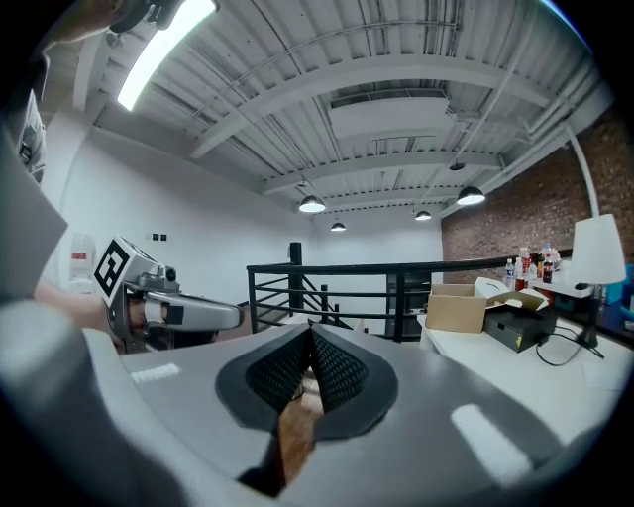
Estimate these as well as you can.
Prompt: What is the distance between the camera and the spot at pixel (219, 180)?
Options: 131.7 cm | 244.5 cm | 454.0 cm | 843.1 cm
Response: 244.5 cm

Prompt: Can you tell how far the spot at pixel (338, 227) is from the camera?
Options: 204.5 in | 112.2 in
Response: 204.5 in

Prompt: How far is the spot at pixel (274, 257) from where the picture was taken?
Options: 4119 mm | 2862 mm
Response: 4119 mm

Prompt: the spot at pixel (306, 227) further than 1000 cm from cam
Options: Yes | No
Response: No

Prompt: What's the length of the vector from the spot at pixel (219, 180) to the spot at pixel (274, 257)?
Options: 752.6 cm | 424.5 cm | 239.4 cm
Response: 239.4 cm

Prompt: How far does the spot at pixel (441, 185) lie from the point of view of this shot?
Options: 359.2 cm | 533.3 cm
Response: 359.2 cm

